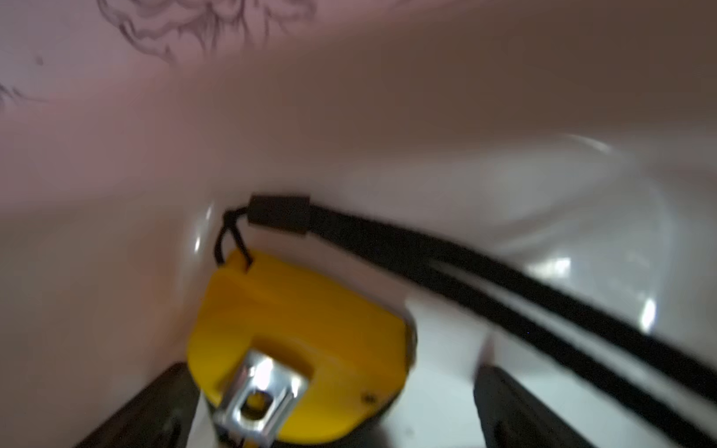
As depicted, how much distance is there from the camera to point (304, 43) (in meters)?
0.067

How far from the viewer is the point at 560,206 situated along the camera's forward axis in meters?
0.075

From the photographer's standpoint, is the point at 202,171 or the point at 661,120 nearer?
the point at 661,120

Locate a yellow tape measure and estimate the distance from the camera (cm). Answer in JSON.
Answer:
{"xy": [296, 340], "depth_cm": 7.3}

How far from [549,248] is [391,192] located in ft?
0.140

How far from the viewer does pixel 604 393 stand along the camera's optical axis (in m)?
0.096

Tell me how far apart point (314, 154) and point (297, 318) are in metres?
0.039

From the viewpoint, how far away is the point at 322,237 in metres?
0.085

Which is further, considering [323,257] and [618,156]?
[323,257]

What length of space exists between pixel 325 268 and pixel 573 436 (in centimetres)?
7.2

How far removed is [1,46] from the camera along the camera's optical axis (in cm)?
7.7

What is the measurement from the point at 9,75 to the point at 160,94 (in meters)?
0.051

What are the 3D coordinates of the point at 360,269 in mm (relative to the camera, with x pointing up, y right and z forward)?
(-13, 0, 90)

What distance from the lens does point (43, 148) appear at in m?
0.090

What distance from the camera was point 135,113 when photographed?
0.264 ft

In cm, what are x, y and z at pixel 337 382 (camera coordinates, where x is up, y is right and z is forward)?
(-3.7, -0.5, 7.7)

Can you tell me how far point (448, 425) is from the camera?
0.114 metres
